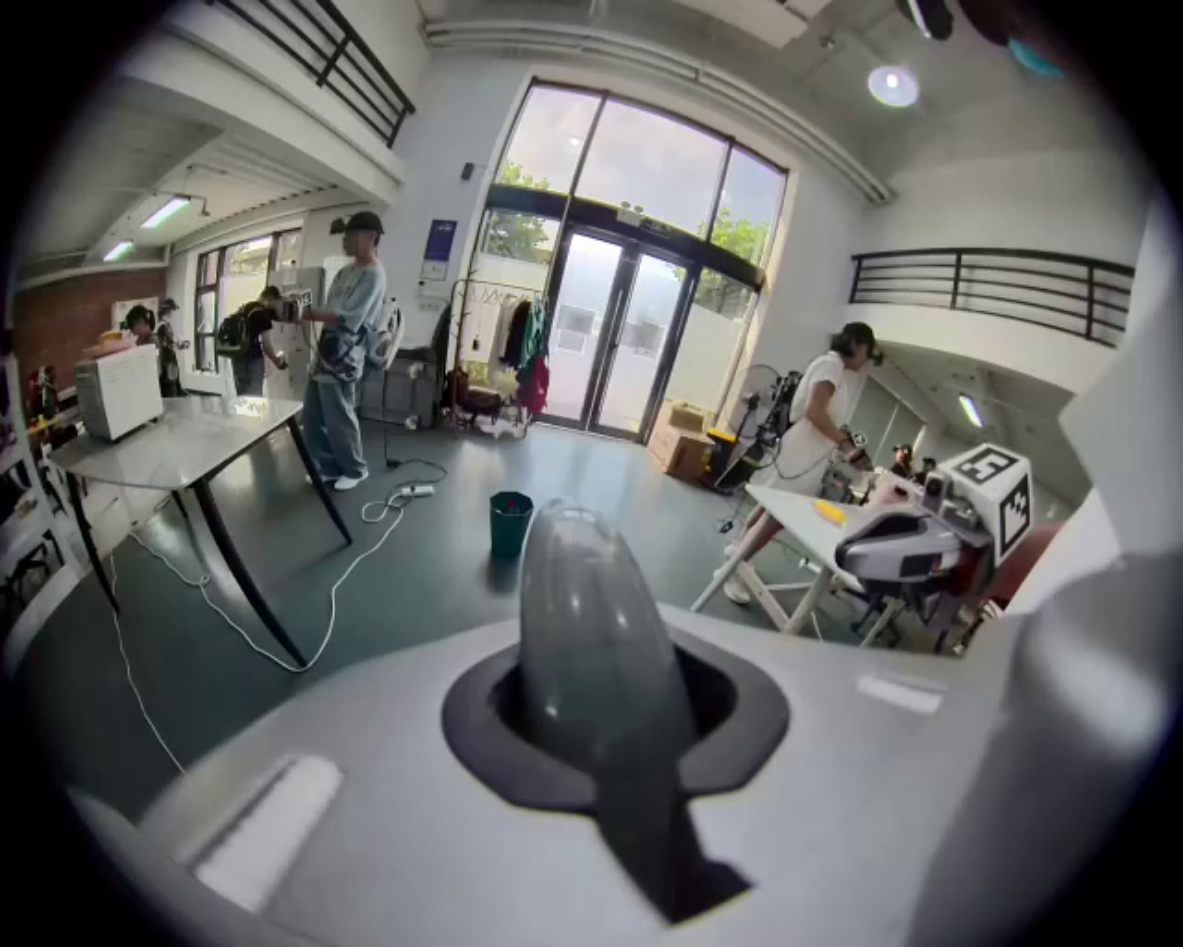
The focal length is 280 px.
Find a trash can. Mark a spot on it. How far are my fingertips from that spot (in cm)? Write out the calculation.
Where the fingertips would meet: pixel (615, 600), depth ≈ 11.0 cm
Trash can: pixel (507, 533), depth ≈ 127.8 cm
Forward = object depth − fingertip depth = 127.8 − 11.0 = 116.8 cm
Right of the fingertips ≈ -43.5 cm
Down from the fingertips ≈ 23.8 cm
Total distance = √(forward² + right² + down²) = √(116.8² + (-43.5)² + 23.8²) = 126.9 cm
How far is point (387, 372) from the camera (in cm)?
226.8
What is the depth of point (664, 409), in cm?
332.5
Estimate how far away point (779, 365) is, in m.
3.034
